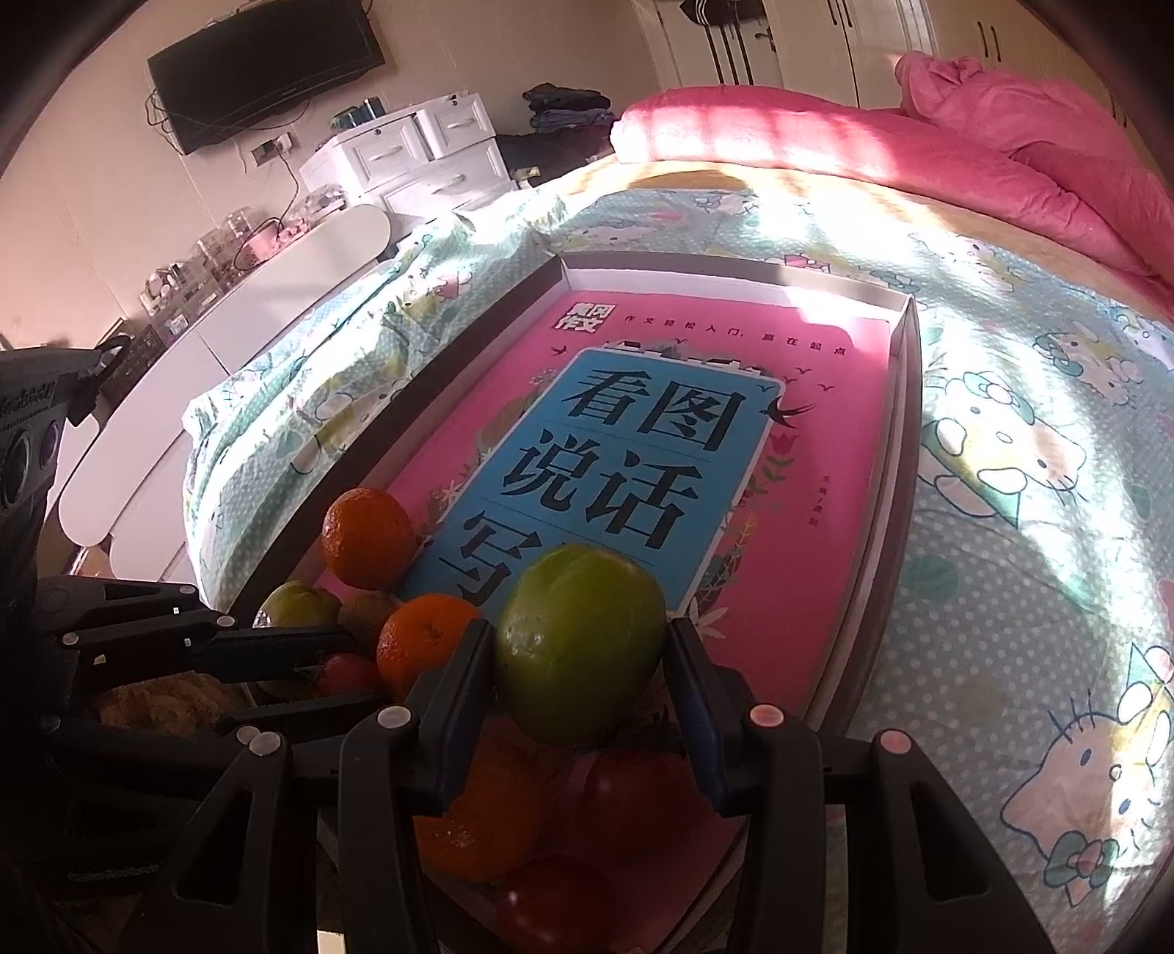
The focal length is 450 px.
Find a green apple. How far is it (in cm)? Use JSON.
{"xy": [579, 645], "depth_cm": 9.8}
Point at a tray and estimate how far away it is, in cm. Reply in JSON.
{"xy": [907, 456], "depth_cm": 12.1}
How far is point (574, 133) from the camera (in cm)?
138.8
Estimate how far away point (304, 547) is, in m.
0.190
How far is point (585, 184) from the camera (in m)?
0.554
